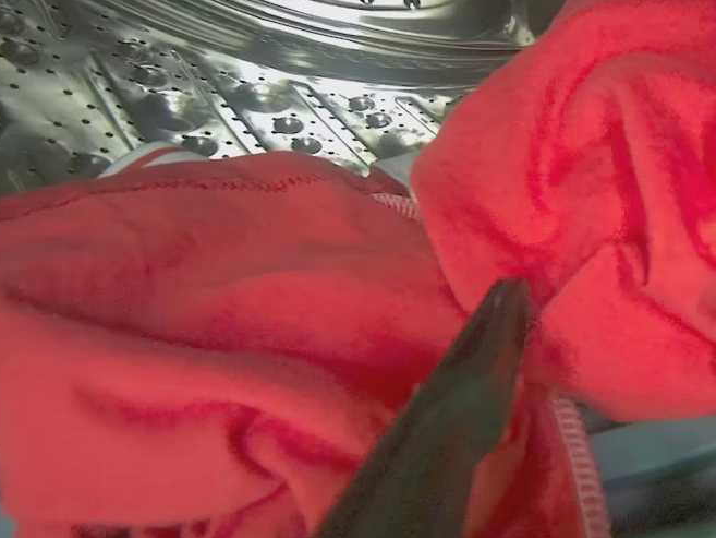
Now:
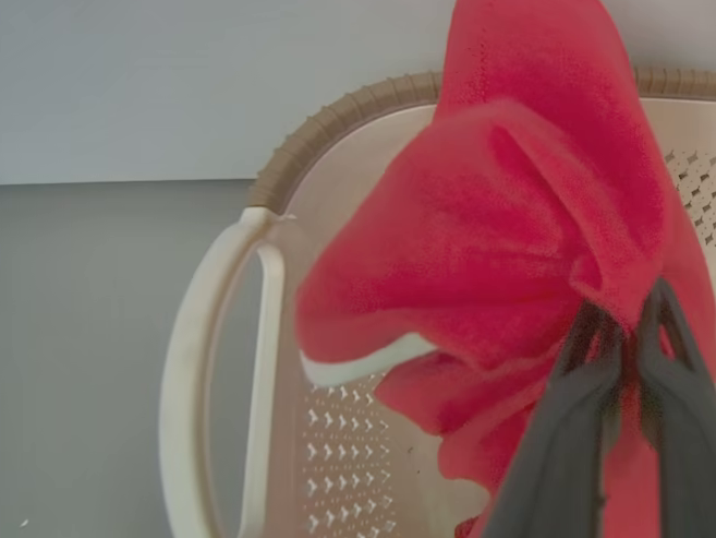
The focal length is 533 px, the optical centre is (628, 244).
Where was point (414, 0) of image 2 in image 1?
out of view
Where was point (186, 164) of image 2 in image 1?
out of view
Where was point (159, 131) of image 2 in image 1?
out of view
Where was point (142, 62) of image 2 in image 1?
out of view
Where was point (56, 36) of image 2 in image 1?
out of view
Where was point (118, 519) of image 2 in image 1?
out of view
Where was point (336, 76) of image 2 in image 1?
out of view
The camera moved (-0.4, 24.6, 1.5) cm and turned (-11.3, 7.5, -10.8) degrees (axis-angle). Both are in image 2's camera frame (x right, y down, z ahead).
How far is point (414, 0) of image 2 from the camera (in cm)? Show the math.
Match in image 1: out of view, so can't triangulate
Depth by eye ≈ 20.2 cm
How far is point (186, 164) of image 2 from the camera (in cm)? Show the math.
Match in image 1: out of view, so can't triangulate
Depth by eye ≈ 29.1 cm
